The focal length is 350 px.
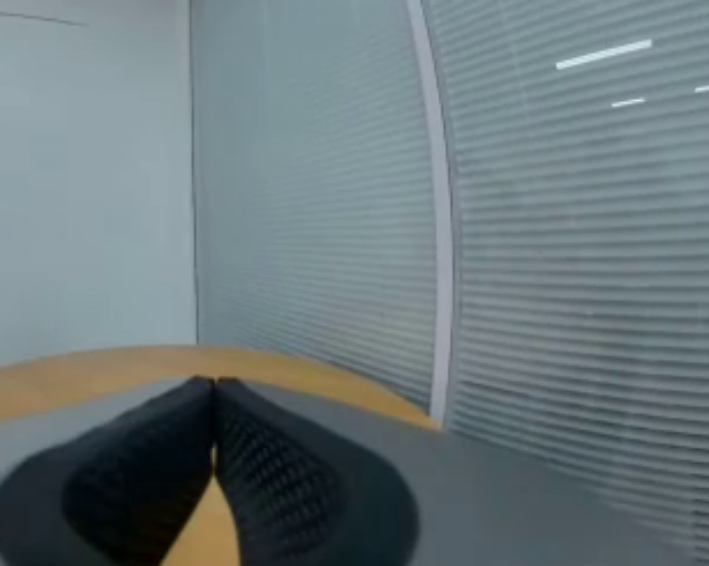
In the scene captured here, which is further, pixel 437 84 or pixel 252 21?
pixel 252 21

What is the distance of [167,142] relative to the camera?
57.89 inches

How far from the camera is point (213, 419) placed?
106mm

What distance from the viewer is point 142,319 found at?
1.447 meters

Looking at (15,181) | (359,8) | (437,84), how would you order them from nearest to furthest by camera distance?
1. (437,84)
2. (359,8)
3. (15,181)

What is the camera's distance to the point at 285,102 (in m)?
1.004

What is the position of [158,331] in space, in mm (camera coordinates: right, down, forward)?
(-905, 269, 1505)

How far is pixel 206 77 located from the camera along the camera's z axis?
126.4cm

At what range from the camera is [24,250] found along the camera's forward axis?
1.019m

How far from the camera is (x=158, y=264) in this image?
1.488 m

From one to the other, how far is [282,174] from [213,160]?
44.9 centimetres

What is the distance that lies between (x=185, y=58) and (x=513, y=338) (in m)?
1.739

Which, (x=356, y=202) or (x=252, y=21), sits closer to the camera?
(x=356, y=202)

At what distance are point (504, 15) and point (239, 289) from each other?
1137 mm

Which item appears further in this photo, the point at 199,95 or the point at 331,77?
the point at 199,95

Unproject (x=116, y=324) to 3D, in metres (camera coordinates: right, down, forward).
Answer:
(-1.050, 0.240, 1.361)

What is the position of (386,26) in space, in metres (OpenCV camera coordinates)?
(0.125, -0.613, 0.752)

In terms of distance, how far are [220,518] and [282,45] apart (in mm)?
1219

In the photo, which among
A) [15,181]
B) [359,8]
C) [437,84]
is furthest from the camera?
[15,181]

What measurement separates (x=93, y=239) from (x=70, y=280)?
220mm

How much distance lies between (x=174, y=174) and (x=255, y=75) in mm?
693

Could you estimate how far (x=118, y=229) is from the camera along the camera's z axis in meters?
1.333

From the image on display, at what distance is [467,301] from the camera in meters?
0.758
